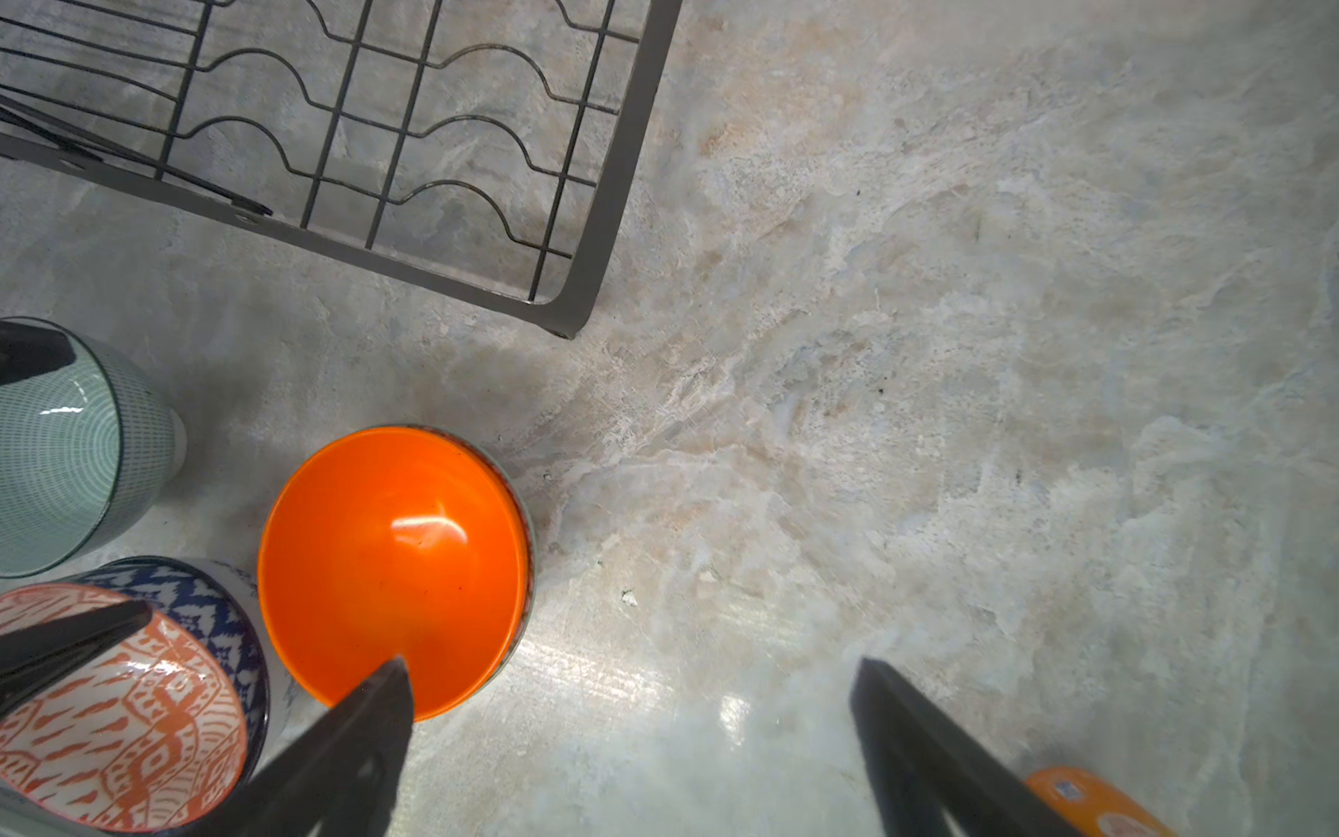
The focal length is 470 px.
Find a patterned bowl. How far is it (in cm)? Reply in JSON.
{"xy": [91, 431], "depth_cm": 21.8}
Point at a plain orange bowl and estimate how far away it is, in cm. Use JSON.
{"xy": [397, 533], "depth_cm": 22.6}
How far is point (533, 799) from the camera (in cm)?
25.1
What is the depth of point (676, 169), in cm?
25.5
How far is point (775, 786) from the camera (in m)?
0.241
